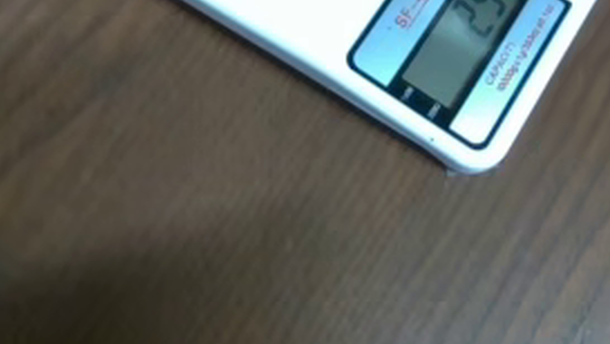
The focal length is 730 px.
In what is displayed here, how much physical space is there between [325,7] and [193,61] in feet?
0.176

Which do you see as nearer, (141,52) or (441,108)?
(441,108)

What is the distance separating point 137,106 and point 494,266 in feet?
0.444

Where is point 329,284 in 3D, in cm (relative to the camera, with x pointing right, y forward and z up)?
(0.8, 23.9, -3.6)

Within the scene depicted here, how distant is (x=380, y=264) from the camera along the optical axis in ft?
0.790

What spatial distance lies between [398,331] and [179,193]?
0.086 metres

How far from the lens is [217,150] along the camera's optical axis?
0.254 meters

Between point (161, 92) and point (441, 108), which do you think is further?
point (161, 92)

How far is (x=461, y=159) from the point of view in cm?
23.6

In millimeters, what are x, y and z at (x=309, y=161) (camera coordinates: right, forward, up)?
(2, 252, 4)

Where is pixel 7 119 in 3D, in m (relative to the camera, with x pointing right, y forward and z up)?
(-0.104, 0.259, 0.019)

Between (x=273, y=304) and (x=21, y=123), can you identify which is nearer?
(x=273, y=304)

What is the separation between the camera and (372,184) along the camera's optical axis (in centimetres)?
24.9

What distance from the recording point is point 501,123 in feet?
0.784

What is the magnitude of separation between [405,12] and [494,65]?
0.036m

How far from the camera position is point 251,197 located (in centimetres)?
24.8

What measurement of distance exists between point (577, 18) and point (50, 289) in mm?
202

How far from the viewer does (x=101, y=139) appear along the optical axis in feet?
0.840

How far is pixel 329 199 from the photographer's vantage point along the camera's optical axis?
0.248m

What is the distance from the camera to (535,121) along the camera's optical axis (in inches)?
10.03
